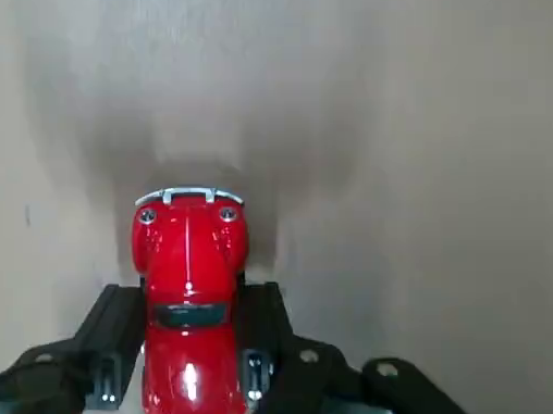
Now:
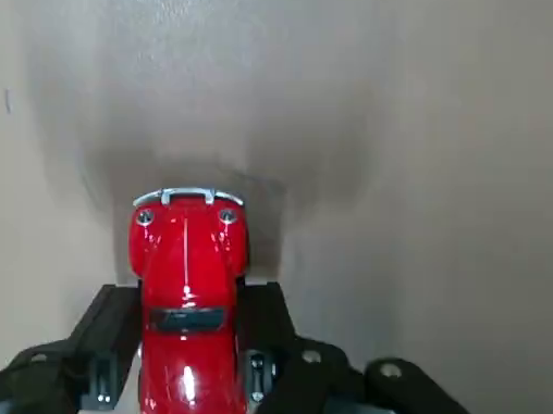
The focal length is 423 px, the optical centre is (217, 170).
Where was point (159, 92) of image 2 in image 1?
hidden
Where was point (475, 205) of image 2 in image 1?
[458, 304]
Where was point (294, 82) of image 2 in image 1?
[294, 199]
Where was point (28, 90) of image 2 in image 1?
[47, 208]
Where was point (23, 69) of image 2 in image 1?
[42, 189]
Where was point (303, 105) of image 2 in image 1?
[301, 220]
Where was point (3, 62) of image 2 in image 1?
[24, 183]
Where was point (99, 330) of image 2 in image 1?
on the gripper
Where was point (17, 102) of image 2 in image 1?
[37, 218]
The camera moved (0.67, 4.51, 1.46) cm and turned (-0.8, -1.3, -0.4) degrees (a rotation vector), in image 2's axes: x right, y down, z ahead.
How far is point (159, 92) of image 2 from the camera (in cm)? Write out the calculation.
In image 1: hidden, so can't triangulate
Depth ≈ 16.7 cm
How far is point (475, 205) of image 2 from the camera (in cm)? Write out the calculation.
In image 1: (458, 304)
Lens distortion: small
Corrected for the turn = (458, 304) rotated by (0.8, 1.3, 0.4) degrees = (469, 301)
Shift in y = 301 - 205 = 96 px
Pixels from centre = 301 - 170 = 131 px
Depth = (focal length · move down - pixels from centre · move ahead) / shift = (423 · 4.51 - 131 · 1.46) / 96 = (1907.73 - 191.26) / 96 = 1716.47 / 96 = 17.9 cm
